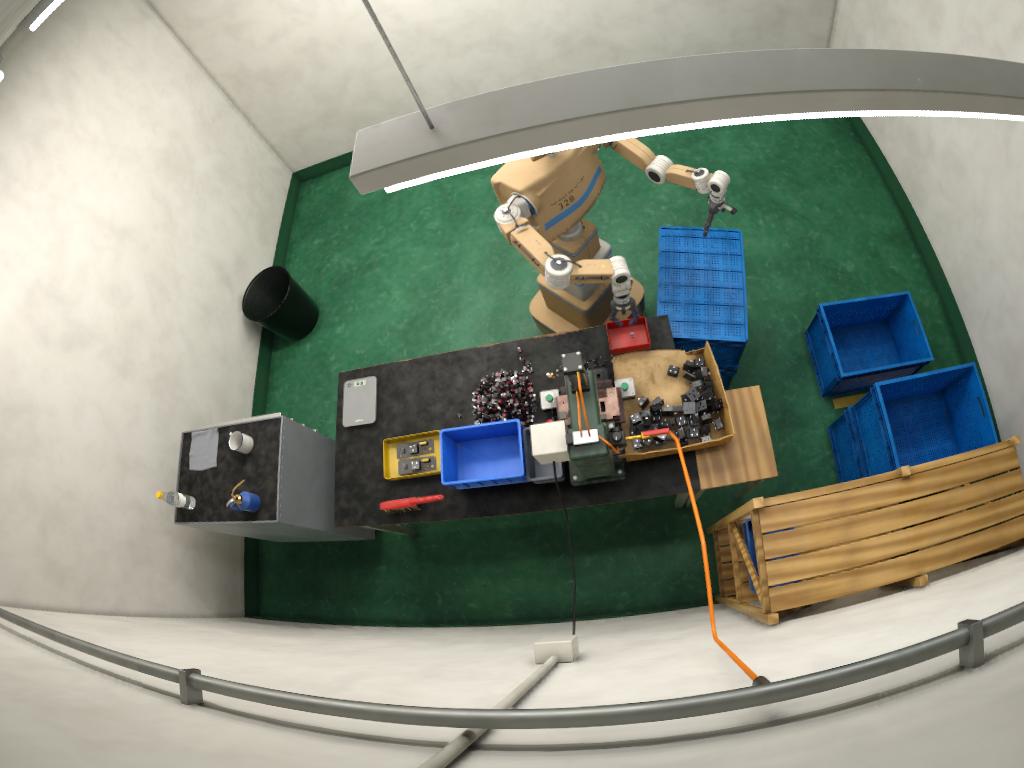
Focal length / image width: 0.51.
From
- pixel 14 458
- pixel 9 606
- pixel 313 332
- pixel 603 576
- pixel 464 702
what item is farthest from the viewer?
pixel 313 332

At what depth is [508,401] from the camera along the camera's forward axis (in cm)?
206.2

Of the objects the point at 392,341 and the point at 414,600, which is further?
the point at 392,341

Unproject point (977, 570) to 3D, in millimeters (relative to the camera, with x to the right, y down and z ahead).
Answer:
(1386, 555, 1048)

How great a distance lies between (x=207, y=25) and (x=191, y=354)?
2227mm

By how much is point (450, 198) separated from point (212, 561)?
2.863 m

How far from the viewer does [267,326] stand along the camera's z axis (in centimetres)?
319.0

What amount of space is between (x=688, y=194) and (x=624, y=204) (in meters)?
0.429

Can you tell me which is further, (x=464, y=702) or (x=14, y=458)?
(x=14, y=458)

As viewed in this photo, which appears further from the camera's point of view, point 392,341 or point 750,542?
point 392,341

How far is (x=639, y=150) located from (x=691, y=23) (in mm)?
2051

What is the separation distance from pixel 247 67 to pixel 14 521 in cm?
318.5

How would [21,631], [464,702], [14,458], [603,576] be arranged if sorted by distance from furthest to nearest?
[603,576] > [14,458] > [21,631] > [464,702]

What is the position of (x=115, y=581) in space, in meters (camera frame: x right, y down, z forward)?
(-1.895, 0.944, 1.872)

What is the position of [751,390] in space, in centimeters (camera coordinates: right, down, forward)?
(92.0, 2.5, 186.7)

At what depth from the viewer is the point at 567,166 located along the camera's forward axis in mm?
1763

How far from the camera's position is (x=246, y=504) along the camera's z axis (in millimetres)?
1915

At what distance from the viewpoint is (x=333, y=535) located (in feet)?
8.027

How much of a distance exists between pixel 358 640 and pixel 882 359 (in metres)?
2.988

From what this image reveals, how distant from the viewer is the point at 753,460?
5.835 feet

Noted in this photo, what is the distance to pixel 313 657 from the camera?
135.2cm

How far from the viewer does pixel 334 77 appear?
3147mm

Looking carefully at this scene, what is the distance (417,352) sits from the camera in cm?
317.7
